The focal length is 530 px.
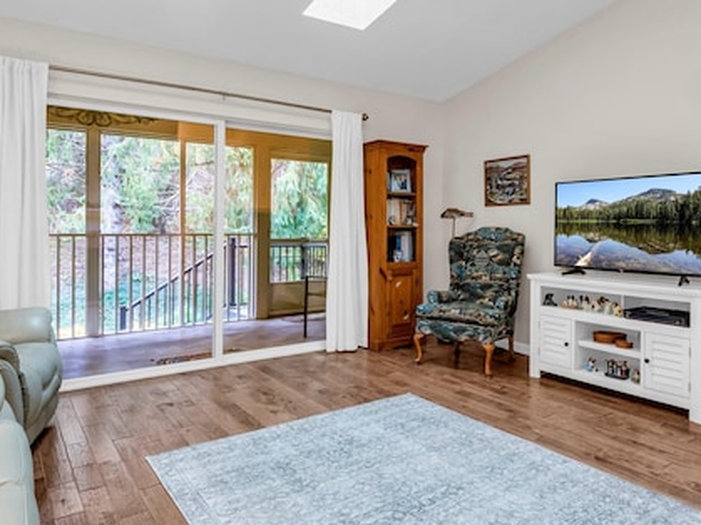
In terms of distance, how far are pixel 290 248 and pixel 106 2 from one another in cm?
229

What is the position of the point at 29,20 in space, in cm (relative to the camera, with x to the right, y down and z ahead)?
(-199, -153, 355)

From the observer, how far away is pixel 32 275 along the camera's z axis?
3.59 m

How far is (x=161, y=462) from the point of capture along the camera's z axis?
2692 millimetres

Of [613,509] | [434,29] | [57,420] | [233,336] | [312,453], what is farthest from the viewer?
[233,336]

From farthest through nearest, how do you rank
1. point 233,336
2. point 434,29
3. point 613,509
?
point 233,336, point 434,29, point 613,509

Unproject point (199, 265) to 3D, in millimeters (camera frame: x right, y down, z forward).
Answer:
(-1170, 6, 4464)

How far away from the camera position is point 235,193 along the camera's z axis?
4.46 meters

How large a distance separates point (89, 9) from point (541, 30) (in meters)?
3.15

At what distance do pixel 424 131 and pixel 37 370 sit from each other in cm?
375

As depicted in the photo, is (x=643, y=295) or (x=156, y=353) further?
(x=156, y=353)

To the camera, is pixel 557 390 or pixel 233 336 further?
pixel 233 336

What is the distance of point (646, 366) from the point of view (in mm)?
3124

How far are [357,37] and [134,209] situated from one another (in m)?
2.11

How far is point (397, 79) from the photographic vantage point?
4692mm

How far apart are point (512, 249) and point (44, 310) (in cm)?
324

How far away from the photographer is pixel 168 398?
143 inches

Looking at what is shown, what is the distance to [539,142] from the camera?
426cm

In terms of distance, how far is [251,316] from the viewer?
16.1 ft

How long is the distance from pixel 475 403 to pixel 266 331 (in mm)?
2203

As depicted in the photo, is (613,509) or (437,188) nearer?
(613,509)

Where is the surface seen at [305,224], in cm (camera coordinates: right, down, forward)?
(-38, -35, 483)

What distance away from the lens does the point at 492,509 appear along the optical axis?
2.09 metres
